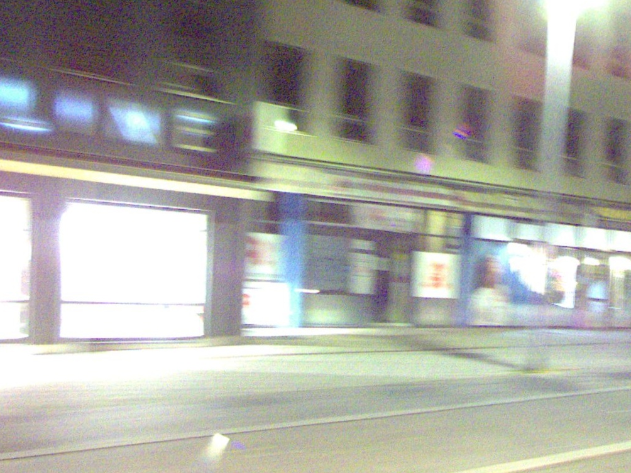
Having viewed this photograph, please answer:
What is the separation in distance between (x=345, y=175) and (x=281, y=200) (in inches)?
62.5

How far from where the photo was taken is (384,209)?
595 inches

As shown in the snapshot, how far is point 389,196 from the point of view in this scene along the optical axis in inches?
584

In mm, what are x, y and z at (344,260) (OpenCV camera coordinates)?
(697, 554, 14808)

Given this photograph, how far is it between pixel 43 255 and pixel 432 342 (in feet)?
24.1

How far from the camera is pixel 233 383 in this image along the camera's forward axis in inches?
304

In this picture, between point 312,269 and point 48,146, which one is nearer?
point 48,146

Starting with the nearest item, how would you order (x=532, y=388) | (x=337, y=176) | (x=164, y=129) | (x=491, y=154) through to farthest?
1. (x=532, y=388)
2. (x=164, y=129)
3. (x=337, y=176)
4. (x=491, y=154)

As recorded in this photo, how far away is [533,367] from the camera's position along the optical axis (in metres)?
9.56

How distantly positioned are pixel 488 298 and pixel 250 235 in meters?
7.69

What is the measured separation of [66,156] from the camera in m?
9.71

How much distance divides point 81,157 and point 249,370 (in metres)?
4.18

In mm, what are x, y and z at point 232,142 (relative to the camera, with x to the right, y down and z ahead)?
(-1535, -1652, 11676)

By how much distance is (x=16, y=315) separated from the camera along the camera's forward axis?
32.5ft

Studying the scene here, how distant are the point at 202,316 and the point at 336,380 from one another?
13.1ft

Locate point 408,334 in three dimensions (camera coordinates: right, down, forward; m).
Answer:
(2.06, 2.08, 13.49)

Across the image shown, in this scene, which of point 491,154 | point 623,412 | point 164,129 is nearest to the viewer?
point 623,412

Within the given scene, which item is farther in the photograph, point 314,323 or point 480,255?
point 480,255

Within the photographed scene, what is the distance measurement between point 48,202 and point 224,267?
10.2 feet

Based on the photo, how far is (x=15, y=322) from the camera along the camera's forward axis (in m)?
9.91

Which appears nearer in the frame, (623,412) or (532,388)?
(623,412)

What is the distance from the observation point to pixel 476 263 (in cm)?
1631

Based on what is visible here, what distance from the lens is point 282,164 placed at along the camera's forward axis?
13.7m
